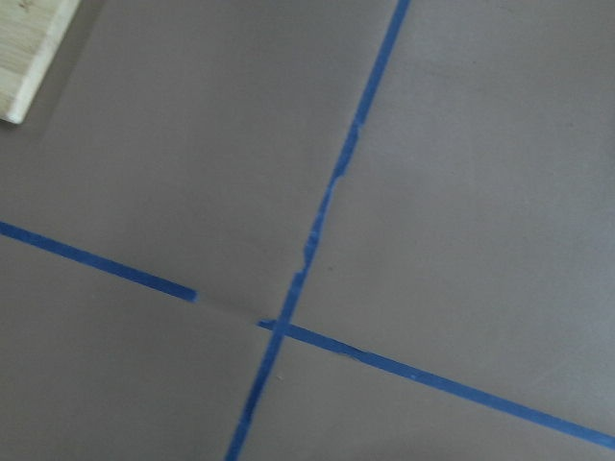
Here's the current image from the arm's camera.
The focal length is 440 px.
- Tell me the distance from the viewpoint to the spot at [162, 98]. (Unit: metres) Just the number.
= 0.366
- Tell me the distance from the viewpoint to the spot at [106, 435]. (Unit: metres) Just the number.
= 0.340
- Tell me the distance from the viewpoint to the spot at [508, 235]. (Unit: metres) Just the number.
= 0.371
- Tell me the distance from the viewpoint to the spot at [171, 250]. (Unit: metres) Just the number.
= 0.355
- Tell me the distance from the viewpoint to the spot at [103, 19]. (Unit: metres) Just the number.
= 0.370
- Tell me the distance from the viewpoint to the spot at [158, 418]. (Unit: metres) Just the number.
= 0.343
